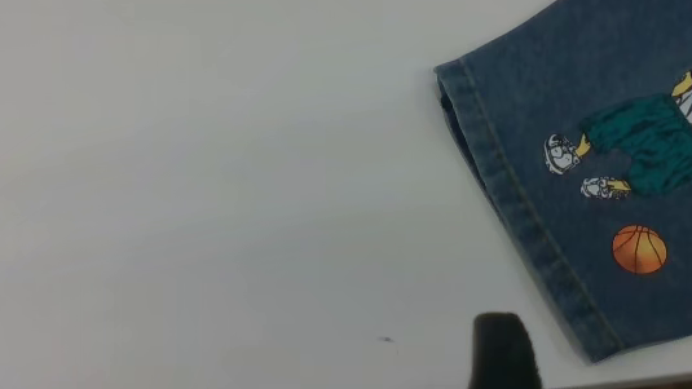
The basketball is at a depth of 0.393m.
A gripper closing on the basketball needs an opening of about 0.026m.
